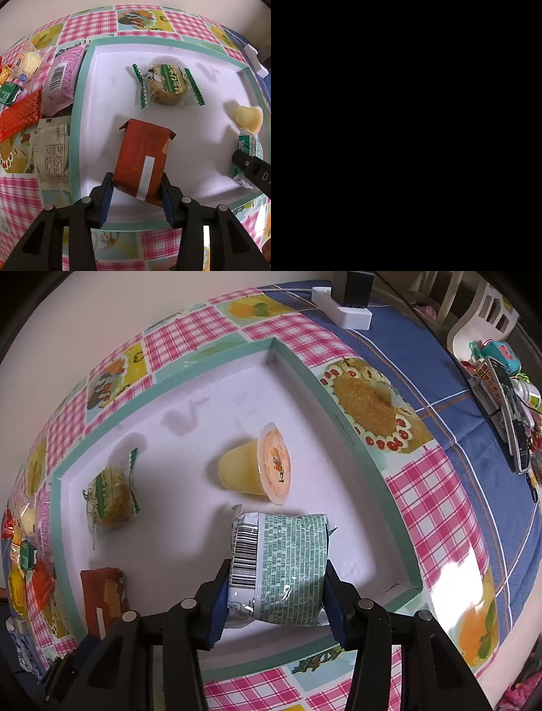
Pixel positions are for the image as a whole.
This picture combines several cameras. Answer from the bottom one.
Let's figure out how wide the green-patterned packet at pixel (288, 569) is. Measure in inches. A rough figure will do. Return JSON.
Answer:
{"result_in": 2}
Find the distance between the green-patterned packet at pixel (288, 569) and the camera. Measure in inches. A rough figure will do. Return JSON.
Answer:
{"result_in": 4}
